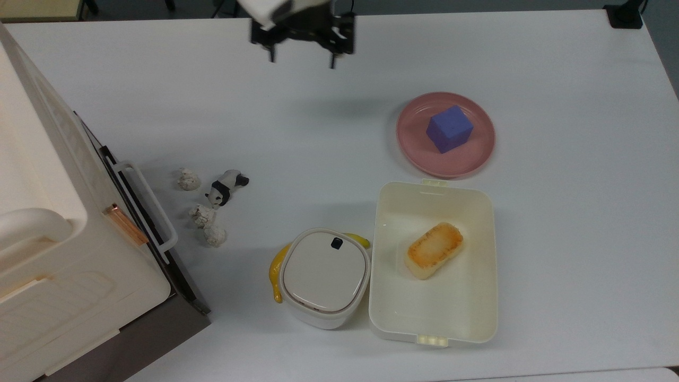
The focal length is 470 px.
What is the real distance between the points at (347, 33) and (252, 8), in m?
0.16
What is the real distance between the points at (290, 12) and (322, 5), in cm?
4.0
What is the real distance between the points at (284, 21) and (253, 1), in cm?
8.4
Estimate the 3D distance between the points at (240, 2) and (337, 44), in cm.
18.6
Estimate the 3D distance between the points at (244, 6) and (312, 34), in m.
0.13
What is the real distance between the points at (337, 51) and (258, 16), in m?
0.18
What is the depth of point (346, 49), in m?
0.68
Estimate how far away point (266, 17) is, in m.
0.54
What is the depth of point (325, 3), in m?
0.59
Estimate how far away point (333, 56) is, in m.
0.70
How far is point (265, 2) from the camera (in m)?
0.52
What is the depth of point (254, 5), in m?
0.53
